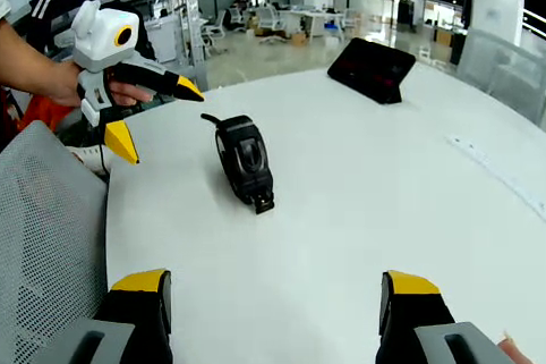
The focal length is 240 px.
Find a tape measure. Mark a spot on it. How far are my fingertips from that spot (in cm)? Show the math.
Where the fingertips would meet: pixel (283, 264), depth ≈ 12.5 cm
Tape measure: pixel (247, 160), depth ≈ 25.7 cm
Ahead = object depth − fingertip depth = 25.7 − 12.5 = 13.2 cm
Right of the fingertips ≈ -3.5 cm
Down from the fingertips ≈ -5.5 cm
Distance = √(ahead² + right² + down²) = √(13.2² + (-3.5)² + (-5.5)²) = 14.7 cm
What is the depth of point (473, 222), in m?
0.22
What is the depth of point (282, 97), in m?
0.51
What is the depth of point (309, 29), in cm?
420.6
